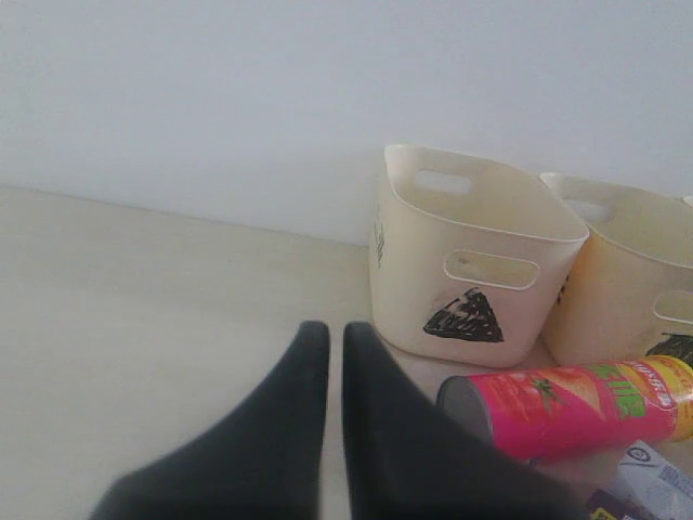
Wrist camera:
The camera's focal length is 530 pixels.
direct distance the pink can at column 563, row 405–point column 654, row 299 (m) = 0.142
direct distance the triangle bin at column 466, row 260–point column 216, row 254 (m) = 0.286
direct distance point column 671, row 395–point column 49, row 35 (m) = 0.684
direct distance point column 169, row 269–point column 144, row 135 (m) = 0.181
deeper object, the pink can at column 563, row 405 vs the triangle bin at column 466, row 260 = triangle bin
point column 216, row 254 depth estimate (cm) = 59.9
